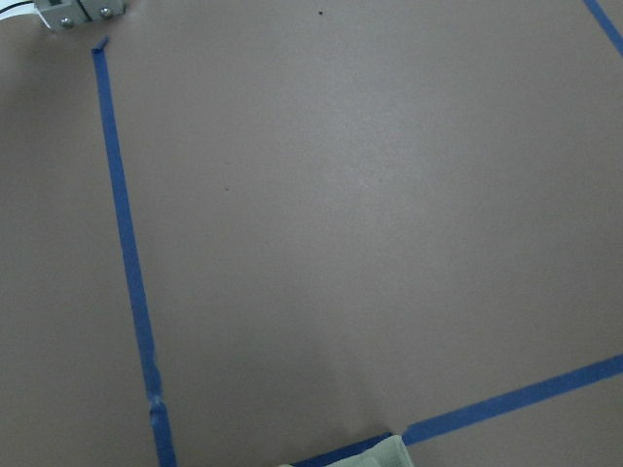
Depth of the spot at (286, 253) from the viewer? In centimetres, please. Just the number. 30
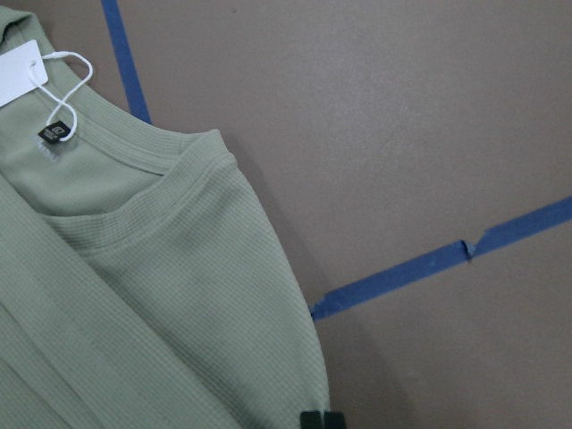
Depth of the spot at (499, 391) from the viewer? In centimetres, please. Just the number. 16
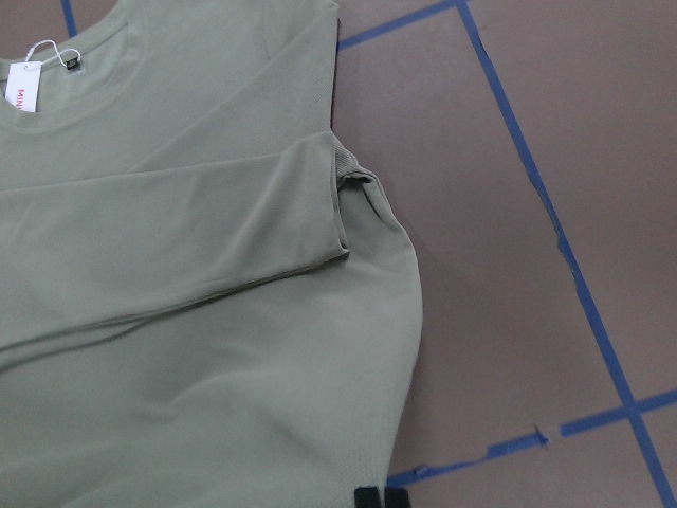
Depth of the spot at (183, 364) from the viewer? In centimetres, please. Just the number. 45
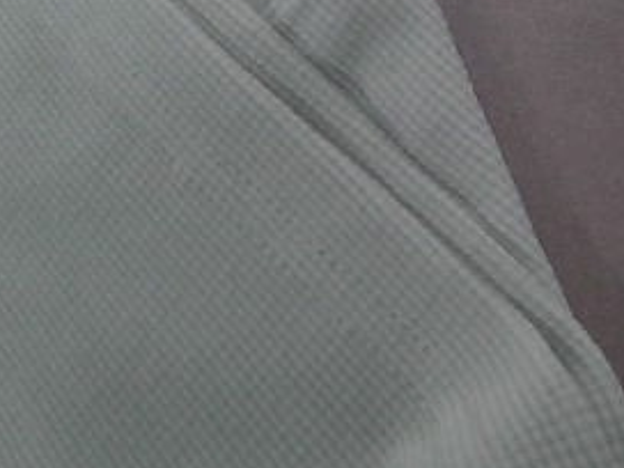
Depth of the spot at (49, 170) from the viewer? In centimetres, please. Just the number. 22
